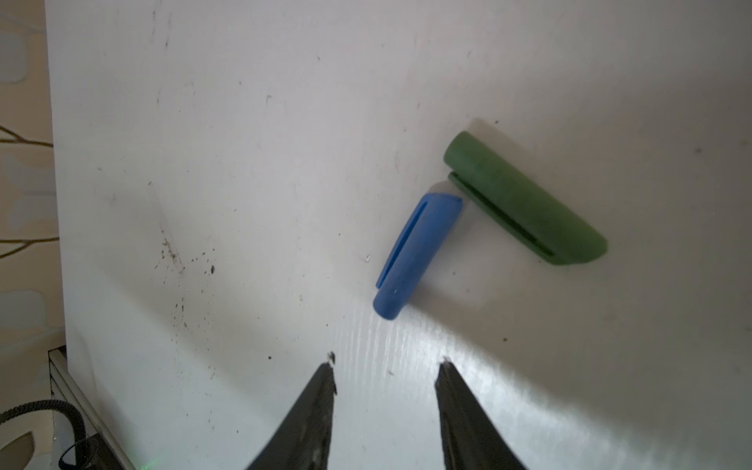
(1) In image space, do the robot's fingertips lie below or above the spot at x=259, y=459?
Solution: In the image, the robot's fingertips are above the spot at x=259, y=459.
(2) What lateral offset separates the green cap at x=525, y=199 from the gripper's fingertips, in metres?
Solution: Should be 0.047 m to the right.
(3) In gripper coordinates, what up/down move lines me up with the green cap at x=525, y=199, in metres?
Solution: The gripper should go 0.056 m up.
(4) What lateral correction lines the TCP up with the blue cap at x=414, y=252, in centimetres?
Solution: Just about 1.3 cm to the right.
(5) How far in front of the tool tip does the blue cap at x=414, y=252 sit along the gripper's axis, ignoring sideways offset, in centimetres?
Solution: Around 3.1 cm forward.
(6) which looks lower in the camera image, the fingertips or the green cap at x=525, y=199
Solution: The fingertips are lower in the camera image.
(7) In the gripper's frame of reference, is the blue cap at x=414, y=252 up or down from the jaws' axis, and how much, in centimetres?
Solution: Move 3.0 cm up.
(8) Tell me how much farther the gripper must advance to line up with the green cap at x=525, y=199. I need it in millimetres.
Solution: Approx. 20 mm.
